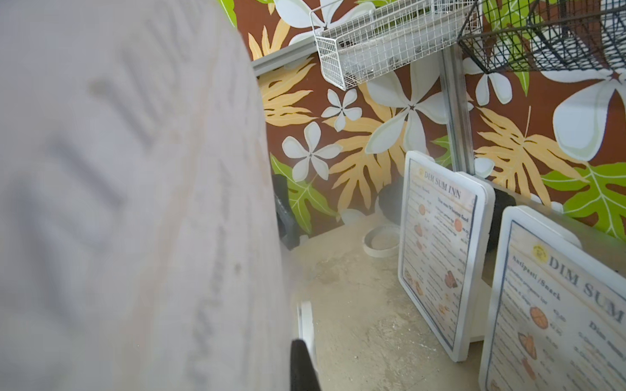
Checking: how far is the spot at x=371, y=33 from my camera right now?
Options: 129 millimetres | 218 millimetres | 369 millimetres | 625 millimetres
625 millimetres
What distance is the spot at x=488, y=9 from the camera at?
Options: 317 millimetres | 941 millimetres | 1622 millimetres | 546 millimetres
546 millimetres
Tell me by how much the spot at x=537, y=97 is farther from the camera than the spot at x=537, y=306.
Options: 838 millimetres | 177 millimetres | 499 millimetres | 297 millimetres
297 millimetres
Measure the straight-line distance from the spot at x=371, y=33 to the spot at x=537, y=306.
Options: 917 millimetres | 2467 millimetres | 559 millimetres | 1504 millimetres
559 millimetres
